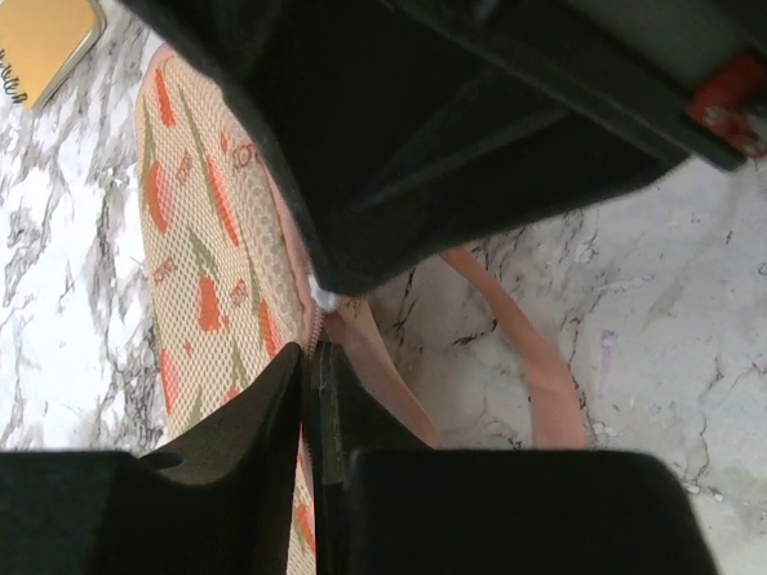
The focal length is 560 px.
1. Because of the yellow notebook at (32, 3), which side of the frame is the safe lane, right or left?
right
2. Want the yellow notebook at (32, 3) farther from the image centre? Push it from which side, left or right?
right
